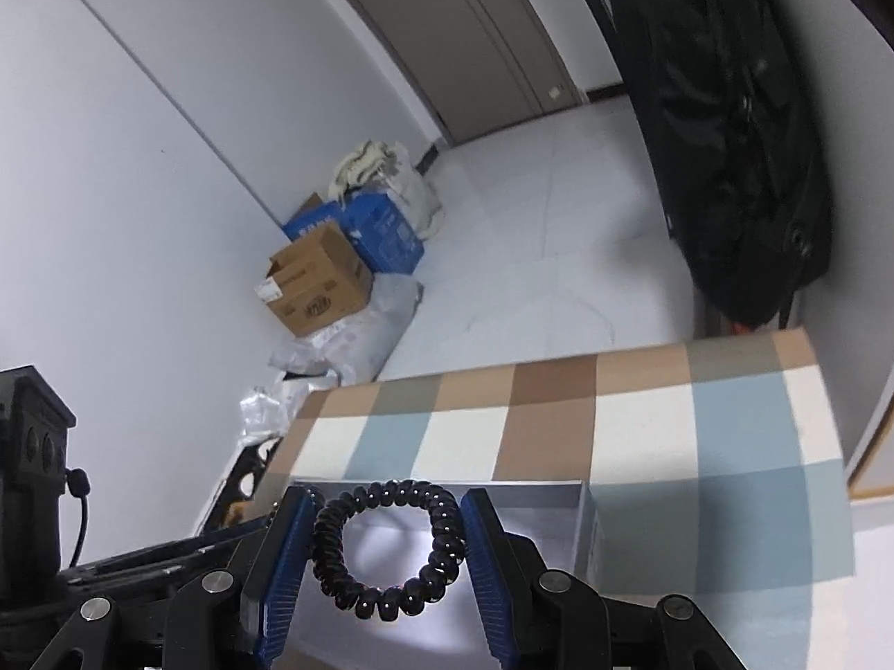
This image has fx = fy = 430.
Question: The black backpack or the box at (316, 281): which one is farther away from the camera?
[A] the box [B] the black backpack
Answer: A

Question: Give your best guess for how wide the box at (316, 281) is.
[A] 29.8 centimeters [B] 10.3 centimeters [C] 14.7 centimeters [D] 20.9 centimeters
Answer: A

